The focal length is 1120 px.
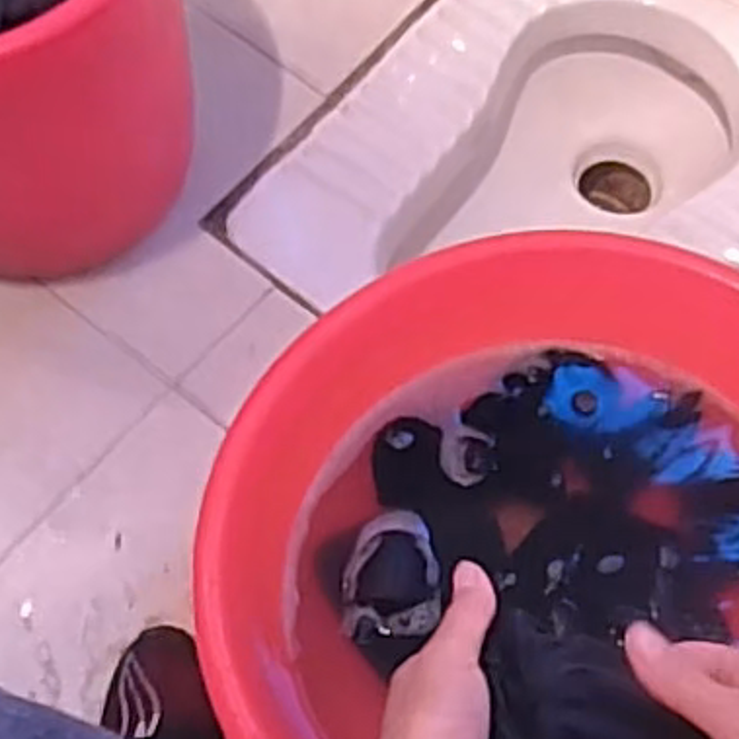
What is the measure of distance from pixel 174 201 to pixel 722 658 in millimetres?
694

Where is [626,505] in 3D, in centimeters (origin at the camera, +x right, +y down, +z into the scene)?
(19.8, 10.6, 84.5)

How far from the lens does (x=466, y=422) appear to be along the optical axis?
0.847 meters

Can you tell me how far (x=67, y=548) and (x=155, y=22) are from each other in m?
0.409

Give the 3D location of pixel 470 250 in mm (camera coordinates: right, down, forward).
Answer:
(76, -86, 832)

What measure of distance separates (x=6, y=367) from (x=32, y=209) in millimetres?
137

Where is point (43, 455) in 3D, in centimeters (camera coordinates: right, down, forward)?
(-26.8, 7.3, 92.7)

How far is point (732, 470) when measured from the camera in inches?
32.77

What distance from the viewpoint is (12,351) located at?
0.974 meters

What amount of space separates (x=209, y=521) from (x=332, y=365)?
0.142 meters

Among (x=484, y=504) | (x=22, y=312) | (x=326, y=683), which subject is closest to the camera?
(x=326, y=683)

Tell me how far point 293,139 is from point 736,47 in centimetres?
43.4

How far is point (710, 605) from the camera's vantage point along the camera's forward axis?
0.774 meters

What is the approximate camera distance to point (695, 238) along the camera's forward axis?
0.999m

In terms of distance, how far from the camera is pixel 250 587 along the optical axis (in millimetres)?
730

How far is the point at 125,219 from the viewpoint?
38.37 inches

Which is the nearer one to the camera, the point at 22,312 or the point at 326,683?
the point at 326,683

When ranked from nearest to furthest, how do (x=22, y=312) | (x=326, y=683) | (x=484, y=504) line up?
(x=326, y=683) → (x=484, y=504) → (x=22, y=312)

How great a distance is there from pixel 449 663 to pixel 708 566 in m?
0.415

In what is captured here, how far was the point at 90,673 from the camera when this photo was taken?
838mm

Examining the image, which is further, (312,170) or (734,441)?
(312,170)

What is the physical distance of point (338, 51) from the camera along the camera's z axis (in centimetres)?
110.9
